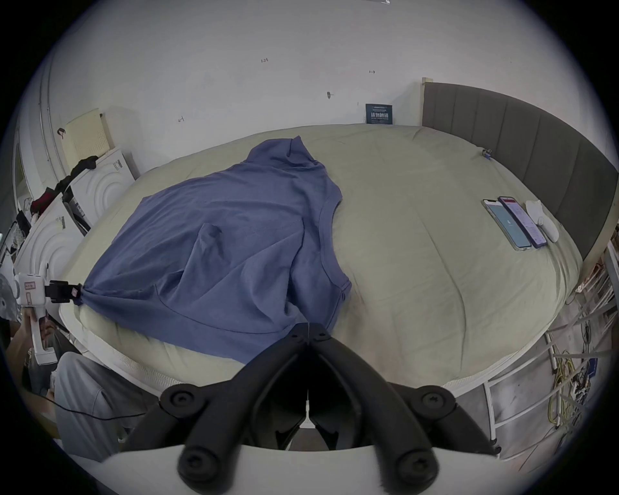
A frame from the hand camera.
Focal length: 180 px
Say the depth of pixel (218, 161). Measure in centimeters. 61.1 centimeters
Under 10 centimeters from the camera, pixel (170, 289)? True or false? False
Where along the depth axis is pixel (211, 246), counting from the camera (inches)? 9.7 inches
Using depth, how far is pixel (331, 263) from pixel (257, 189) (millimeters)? 229 millimeters
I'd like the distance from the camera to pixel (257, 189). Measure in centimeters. 34.3 centimeters
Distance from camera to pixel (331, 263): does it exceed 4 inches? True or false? True
